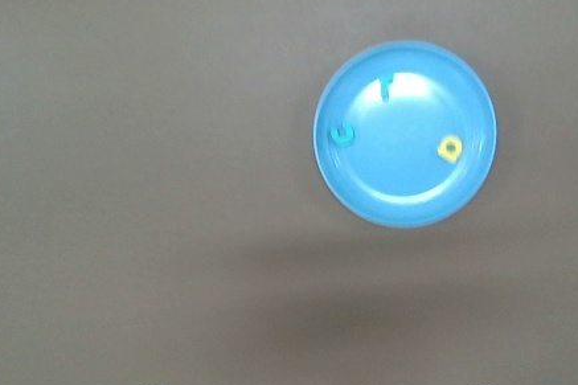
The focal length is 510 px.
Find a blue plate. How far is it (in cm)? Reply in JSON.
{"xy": [405, 131], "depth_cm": 57.3}
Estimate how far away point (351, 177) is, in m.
0.577
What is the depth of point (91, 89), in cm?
57.5
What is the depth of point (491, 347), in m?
0.618
